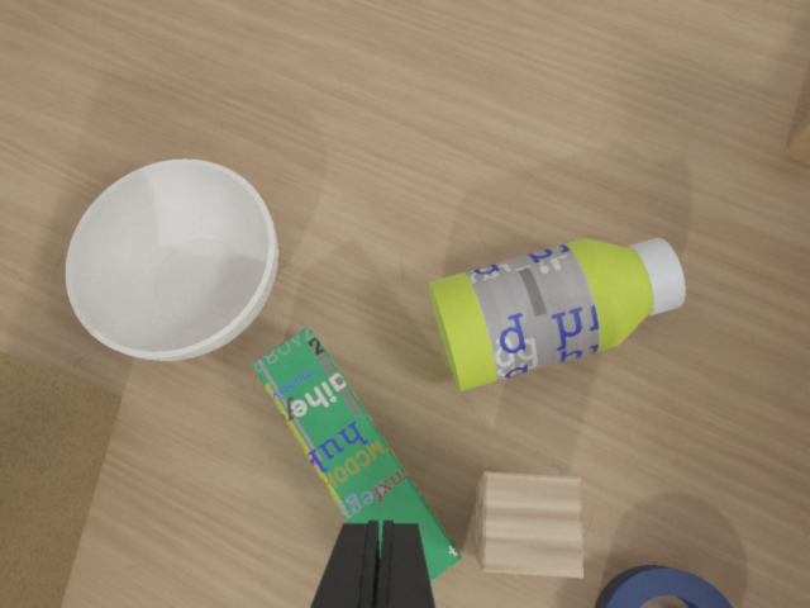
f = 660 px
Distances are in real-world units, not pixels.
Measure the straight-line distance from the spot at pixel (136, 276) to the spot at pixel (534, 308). 18.5 cm
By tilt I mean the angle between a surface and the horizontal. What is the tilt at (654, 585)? 0°
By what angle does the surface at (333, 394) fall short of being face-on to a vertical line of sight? 0°
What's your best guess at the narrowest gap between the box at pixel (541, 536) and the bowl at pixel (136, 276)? 11.2 cm
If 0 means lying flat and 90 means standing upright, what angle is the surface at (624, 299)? 39°
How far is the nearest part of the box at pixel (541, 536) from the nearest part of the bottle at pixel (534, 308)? 3.7 cm
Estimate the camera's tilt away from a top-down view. 19°
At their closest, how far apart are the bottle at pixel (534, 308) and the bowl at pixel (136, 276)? 6.5 cm
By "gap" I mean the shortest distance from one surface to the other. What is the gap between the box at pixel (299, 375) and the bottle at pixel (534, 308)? 3.6 cm
